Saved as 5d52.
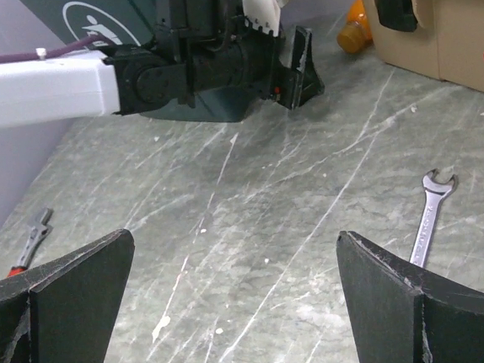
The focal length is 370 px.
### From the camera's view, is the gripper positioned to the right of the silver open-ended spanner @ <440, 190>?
nope

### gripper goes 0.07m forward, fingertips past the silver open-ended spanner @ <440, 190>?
nope

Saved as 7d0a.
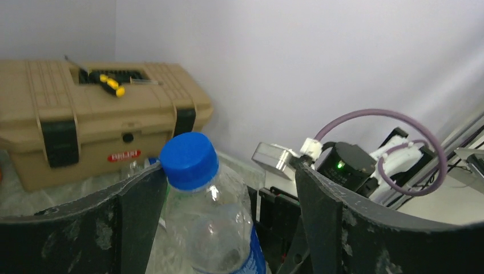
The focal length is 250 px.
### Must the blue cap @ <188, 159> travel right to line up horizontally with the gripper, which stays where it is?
yep

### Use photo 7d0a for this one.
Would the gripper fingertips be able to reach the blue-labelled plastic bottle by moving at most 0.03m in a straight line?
nope

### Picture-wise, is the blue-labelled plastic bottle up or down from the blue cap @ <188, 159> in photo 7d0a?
down

